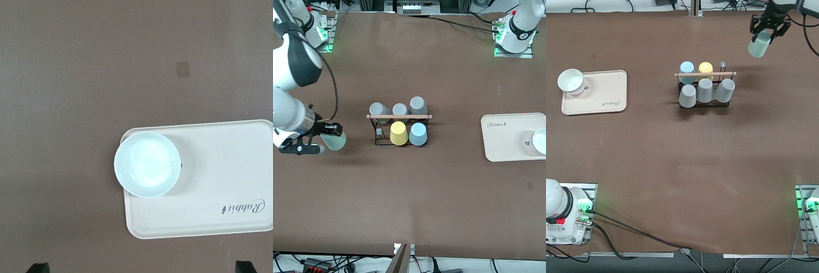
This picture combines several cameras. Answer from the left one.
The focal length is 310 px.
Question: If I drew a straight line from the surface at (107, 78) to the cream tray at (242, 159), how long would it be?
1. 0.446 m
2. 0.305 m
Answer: 2. 0.305 m

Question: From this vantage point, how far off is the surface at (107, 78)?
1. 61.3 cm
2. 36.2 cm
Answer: 1. 61.3 cm

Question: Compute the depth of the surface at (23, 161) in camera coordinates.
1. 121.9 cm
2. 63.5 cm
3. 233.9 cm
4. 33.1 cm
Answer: 2. 63.5 cm

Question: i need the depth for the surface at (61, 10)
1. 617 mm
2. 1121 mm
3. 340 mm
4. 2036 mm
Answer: 1. 617 mm

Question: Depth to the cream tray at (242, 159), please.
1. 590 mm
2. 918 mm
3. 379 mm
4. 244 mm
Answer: 1. 590 mm

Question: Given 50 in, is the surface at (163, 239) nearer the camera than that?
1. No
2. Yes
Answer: 2. Yes

